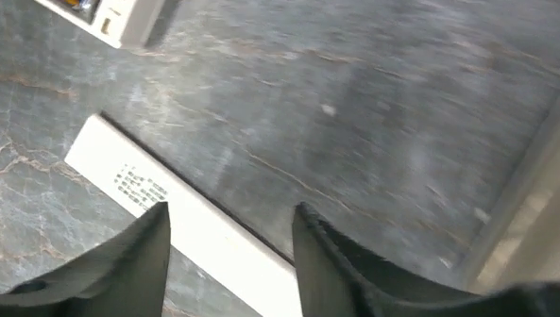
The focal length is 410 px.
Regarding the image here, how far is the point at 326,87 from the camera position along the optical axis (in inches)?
6.32

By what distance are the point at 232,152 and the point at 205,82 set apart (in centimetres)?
3.1

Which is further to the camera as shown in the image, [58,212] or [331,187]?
[58,212]

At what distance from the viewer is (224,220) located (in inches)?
6.98

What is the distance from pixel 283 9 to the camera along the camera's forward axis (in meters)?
0.15

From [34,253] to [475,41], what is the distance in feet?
0.72

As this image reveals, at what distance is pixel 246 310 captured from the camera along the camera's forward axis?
0.19 m

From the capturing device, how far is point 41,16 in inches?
6.55

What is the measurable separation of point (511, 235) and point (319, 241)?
0.328ft

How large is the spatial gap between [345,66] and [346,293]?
3.96 inches

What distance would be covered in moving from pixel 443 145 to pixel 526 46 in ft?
0.14

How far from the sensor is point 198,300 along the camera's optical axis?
19.2 centimetres

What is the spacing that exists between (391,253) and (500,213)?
0.141 ft

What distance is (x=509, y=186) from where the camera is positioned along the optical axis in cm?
16.2

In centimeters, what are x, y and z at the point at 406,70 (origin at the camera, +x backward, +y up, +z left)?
(-15.6, 3.2, -4.6)

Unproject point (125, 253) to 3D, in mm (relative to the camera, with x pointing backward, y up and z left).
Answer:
(-91, -22, 36)

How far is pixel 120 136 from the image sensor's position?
17.2 cm

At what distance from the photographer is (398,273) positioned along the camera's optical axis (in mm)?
87

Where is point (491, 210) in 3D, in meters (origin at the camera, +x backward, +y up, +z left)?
(-0.165, -0.020, -0.080)

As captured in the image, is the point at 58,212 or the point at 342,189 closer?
the point at 342,189

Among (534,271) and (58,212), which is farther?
(58,212)
